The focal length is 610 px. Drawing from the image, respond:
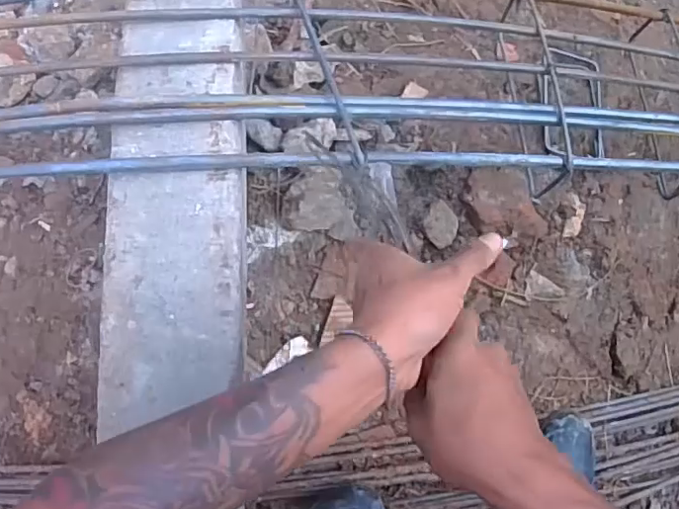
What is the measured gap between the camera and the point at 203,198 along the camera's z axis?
0.43 m

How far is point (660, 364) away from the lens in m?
0.75

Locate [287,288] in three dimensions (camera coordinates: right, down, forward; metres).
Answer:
(-0.057, 0.038, 0.676)

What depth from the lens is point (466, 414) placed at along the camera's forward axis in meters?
0.32

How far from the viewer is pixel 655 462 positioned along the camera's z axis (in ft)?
2.17

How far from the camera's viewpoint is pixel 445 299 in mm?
348

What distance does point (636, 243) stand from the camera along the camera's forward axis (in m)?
0.76

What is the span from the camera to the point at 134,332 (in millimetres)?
404

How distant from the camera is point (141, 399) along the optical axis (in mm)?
393

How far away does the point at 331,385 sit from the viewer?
0.31 meters
